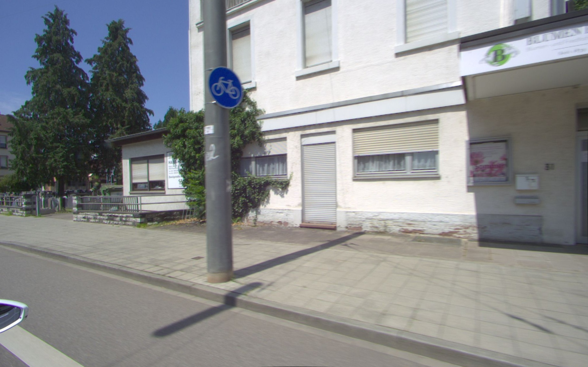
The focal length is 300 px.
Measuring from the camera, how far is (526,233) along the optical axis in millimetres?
6300

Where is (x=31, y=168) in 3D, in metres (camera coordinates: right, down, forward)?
(-19.57, -1.49, 22.34)

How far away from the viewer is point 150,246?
728cm

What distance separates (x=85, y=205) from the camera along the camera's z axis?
13084 mm

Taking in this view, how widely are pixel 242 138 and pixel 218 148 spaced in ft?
19.3

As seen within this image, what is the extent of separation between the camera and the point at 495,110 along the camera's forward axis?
6.57 metres

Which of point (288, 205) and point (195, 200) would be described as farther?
point (195, 200)

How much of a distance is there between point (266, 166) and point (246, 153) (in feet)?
3.18

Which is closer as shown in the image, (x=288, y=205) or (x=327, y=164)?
(x=327, y=164)

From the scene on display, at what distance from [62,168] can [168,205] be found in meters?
15.8

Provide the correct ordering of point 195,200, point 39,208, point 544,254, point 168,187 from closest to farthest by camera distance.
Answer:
1. point 544,254
2. point 195,200
3. point 168,187
4. point 39,208

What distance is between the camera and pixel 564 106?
600 cm

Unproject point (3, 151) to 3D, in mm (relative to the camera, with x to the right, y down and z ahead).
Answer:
(-49531, -6194, 51120)

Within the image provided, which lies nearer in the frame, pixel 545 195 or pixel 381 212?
pixel 545 195

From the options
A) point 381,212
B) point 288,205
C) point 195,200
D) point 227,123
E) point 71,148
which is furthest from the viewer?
point 71,148

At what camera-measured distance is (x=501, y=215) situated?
6563 mm

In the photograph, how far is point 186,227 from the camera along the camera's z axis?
999 centimetres

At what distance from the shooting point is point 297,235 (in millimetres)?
8154

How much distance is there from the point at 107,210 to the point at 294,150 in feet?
27.1

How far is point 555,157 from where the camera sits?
19.9ft

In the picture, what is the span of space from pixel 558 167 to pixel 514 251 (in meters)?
1.96

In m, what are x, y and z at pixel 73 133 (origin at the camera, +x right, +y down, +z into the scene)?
(-18.28, -4.47, 24.94)

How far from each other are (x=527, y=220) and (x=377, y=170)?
3.39 meters
